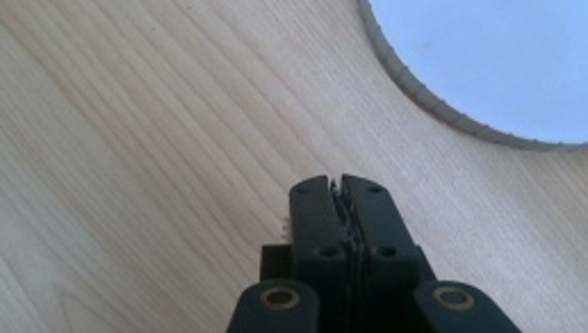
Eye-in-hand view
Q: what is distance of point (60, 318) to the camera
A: 20.8cm
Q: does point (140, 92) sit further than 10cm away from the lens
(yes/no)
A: yes
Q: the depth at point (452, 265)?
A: 20.6cm
